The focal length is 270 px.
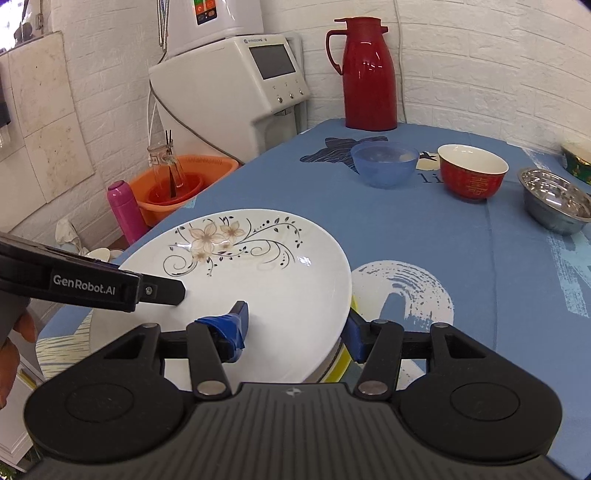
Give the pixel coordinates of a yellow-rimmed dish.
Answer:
(342, 360)

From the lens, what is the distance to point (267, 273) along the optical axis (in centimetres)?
18.1

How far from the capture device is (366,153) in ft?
1.290

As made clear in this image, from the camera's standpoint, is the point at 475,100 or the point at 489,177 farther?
the point at 475,100

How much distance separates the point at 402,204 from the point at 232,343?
11.42 inches

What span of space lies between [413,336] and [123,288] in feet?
0.439

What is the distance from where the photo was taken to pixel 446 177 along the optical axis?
0.318 metres

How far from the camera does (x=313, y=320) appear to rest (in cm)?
13.7

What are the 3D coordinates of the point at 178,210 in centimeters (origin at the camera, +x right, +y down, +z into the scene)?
(-17.4, -4.6, 38.5)

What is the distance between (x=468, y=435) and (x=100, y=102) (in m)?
1.007

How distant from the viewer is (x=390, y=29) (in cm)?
51.6

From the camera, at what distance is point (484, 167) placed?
1.065ft

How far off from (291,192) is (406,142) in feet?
1.016

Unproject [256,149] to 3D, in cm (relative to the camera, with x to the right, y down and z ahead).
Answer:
(-10.0, -23.6, 68.3)

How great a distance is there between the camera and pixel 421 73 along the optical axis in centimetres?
55.2

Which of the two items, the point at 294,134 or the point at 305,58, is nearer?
the point at 305,58

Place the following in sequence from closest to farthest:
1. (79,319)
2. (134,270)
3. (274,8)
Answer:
(134,270)
(79,319)
(274,8)

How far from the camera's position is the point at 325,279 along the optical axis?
0.492ft
